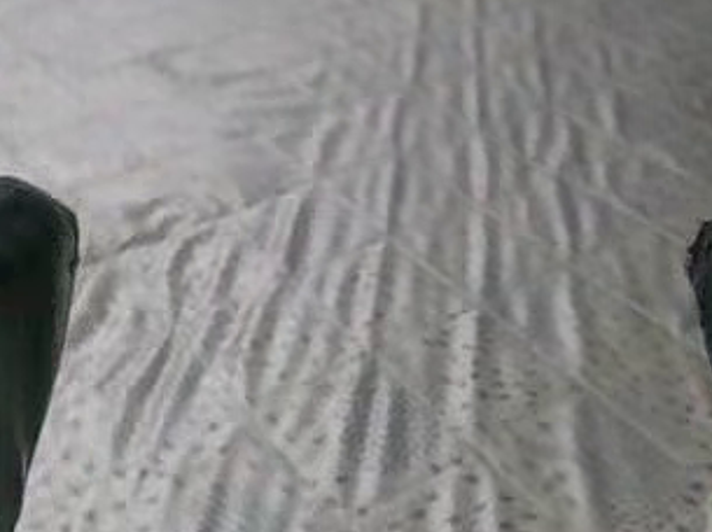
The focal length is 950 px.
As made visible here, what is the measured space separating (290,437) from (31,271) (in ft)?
1.65

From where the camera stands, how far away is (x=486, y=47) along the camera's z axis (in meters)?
1.00

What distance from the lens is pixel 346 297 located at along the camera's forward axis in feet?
2.23

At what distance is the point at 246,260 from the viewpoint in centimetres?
70.4

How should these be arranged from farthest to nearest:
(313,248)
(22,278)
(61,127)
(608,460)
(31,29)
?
(31,29)
(61,127)
(313,248)
(608,460)
(22,278)

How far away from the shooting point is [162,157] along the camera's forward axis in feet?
2.65

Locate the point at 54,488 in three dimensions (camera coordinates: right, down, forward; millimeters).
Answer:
(-169, 125, 537)

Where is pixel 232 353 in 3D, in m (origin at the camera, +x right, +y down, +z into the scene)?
(-0.082, 0.057, 0.630)

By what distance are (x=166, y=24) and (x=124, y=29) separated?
4.6 centimetres

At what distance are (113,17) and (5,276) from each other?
1006mm

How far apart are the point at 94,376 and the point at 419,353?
0.694 feet

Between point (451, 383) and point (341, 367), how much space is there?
71 mm

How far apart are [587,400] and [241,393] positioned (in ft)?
0.72

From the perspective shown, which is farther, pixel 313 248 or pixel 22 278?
pixel 313 248

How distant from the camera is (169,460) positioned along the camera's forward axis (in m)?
0.56

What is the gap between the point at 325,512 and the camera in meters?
0.54

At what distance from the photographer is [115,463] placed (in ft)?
1.82

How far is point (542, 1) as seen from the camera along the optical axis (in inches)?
43.79

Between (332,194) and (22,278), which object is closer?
(22,278)

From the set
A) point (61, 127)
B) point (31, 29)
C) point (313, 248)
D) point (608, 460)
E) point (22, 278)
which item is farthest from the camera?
point (31, 29)

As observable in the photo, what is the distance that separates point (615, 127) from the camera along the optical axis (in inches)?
35.10

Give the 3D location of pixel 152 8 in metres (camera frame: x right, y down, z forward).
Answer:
(-0.228, -0.288, 1.038)

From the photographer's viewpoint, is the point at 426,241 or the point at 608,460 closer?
the point at 608,460
